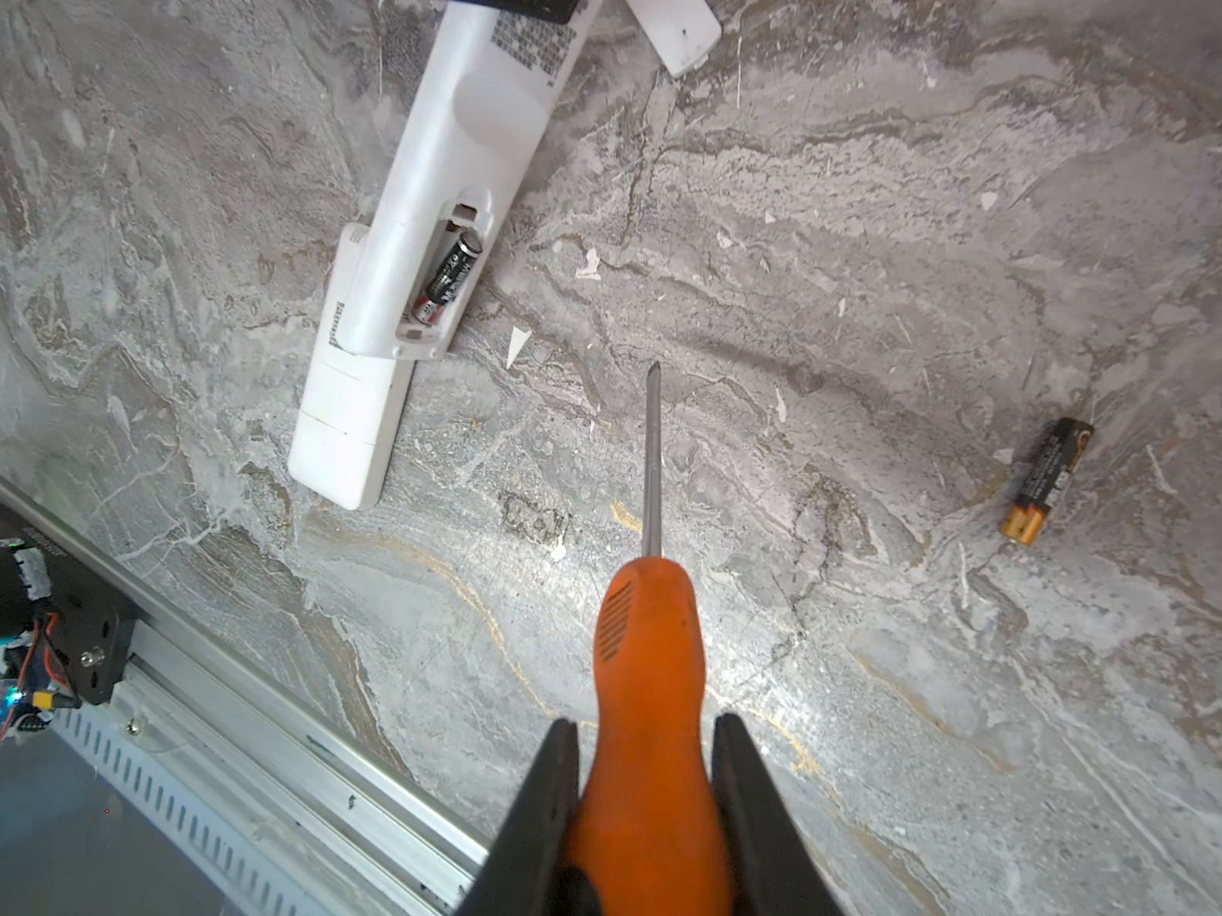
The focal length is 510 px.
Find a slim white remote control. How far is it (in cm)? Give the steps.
Position in the image: (453, 160)
Edges: (400, 143), (515, 193)
Size in the image = sqrt((515 - 400)^2 + (193 - 143)^2) = 125 px
True size ≈ 4.7 cm
Depth = focal length * true size / size in the image = 510 * 4.7 / 125 = 19.2 cm
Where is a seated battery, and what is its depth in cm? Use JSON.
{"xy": [449, 275], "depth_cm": 22.6}
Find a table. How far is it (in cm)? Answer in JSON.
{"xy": [971, 200], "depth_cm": 18.7}
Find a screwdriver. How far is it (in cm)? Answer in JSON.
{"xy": [649, 638], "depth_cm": 9.4}
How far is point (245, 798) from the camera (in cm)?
30.8
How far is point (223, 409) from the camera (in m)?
0.306
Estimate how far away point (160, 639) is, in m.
0.331
